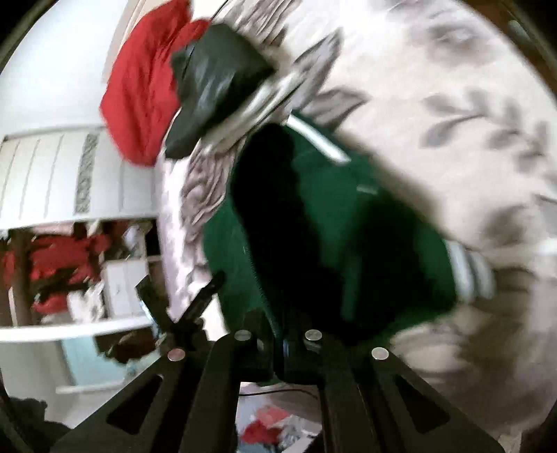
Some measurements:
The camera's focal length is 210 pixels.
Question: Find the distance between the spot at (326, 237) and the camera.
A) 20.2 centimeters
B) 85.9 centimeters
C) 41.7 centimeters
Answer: A

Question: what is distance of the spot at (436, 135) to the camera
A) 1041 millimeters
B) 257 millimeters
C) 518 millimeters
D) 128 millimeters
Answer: D

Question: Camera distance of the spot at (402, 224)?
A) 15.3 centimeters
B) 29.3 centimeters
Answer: A

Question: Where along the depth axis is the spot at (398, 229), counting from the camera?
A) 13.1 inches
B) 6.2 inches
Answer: B

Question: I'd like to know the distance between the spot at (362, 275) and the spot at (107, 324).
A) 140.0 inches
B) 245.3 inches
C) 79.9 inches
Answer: C

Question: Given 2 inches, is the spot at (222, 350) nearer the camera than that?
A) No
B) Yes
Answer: A

